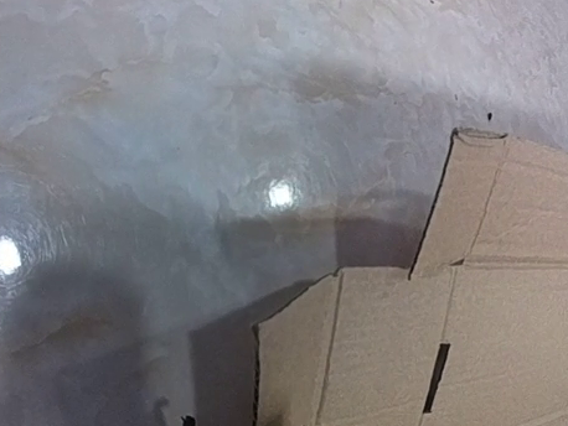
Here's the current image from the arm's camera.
### Estimate the real-world distance between pixel [82, 118] and pixel [205, 248]. I need it in cm.
5.6

### What's the depth to pixel [76, 114], in cm?
12.1

### Pixel [82, 118]: less than 20 centimetres from camera? True or false?
true

### Say the depth of pixel [387, 400]. I need it in cm.
14.8

### Please report the distance between the lens and pixel [205, 248]. I need it in cm.
13.5

### Estimate the camera's range to pixel [150, 167]. I need it in cm.
13.0

### Camera distance of pixel [128, 295], in cm?
12.0

